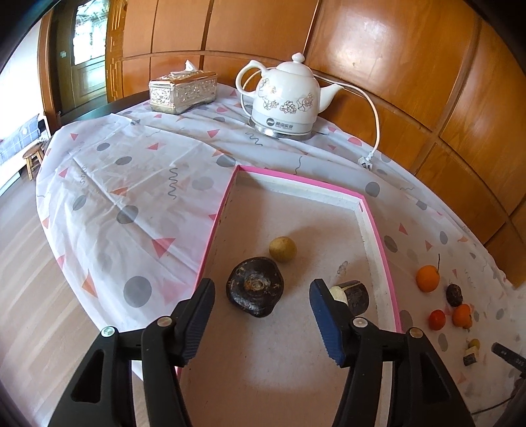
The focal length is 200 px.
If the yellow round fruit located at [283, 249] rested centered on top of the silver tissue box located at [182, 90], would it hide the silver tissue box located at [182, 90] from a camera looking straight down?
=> no
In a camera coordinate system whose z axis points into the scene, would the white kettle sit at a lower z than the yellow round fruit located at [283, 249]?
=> no
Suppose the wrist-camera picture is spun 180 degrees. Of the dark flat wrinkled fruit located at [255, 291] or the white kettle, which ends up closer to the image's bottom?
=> the white kettle
